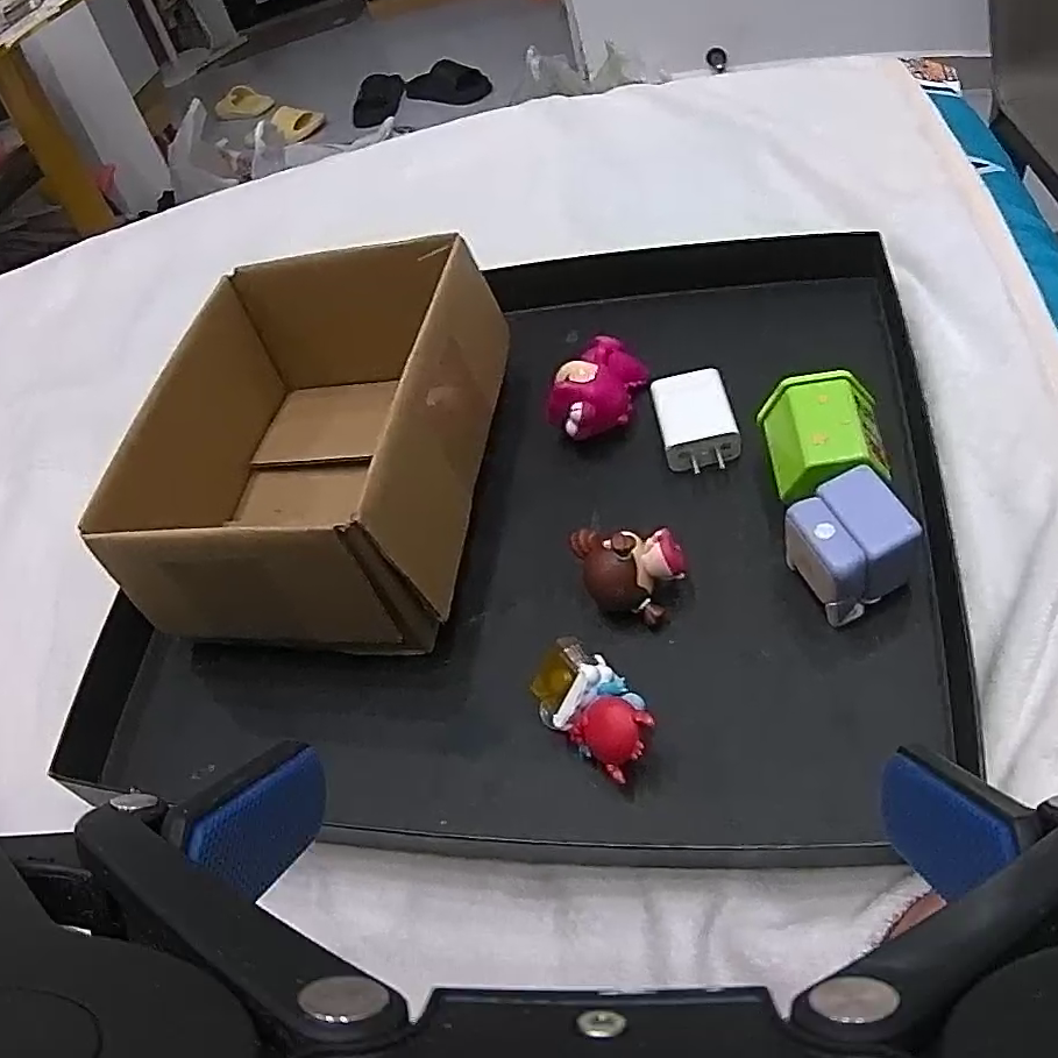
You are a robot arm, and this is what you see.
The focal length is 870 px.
If the camera rolled a full turn around its lens axis, which side of the image would the cardboard box located at (288, 484) be on, left or right? Answer: left
A slot cut to match the width of the white cube located at (689, 400) is used for the cardboard box located at (288, 484). Is the slot too narrow or too wide for it? Answer: too narrow
Would pulling the white cube located at (689, 400) to the left bring it closer to the centre of the photo? Answer: yes
If the image were cropped to keep only x < width / 2, would the cardboard box located at (288, 484) be cut out? Answer: no
A snug case is made for the white cube located at (689, 400) and another for the cardboard box located at (288, 484). Which case should the gripper reach for to store the cardboard box located at (288, 484), the bigger box or the smaller box? Answer: the bigger box
